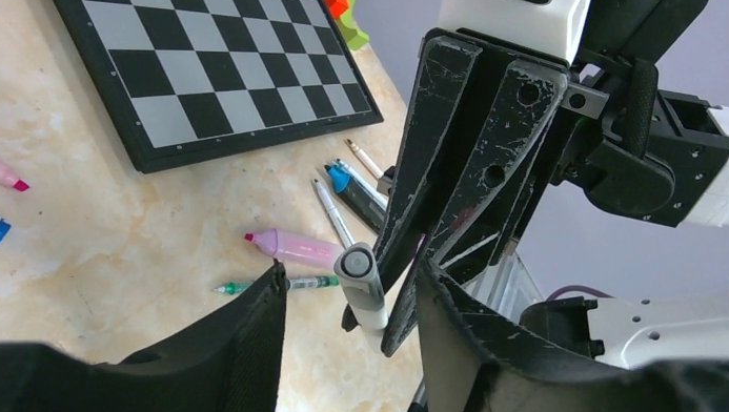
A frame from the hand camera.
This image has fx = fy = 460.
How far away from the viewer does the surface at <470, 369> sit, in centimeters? Around 7.7 centimeters
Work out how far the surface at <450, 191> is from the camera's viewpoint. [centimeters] Around 18.8 centimeters
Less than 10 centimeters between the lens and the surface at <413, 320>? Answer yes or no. No
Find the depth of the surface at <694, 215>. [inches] Around 10.5 inches
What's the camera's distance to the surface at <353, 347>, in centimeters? Around 38.9 centimeters
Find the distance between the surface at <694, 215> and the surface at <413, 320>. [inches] Around 7.8 inches
